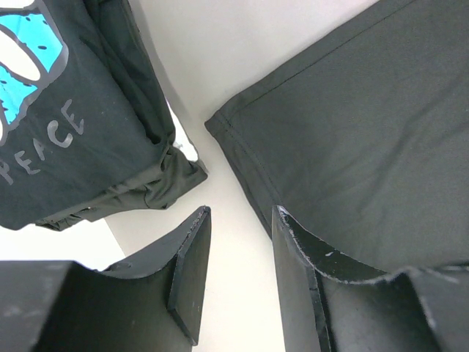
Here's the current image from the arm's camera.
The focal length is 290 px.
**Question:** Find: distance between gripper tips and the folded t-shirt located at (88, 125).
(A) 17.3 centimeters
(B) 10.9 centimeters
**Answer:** (A)

